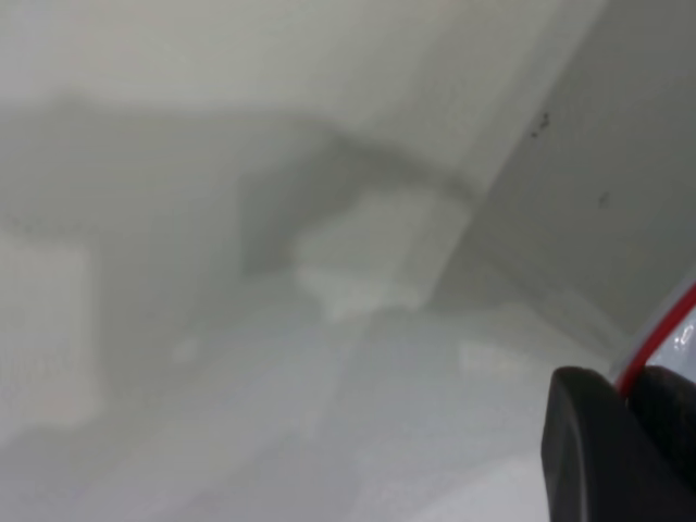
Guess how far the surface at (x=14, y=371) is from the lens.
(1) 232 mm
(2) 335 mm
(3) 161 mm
3

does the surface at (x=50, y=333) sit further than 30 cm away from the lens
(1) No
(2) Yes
1

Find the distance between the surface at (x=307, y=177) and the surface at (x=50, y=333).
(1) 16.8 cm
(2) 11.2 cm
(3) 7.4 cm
3

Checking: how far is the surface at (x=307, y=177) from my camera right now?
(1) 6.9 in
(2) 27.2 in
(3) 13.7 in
1

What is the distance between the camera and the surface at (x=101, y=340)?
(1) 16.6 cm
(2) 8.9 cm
1

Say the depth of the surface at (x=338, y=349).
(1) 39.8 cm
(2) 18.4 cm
2

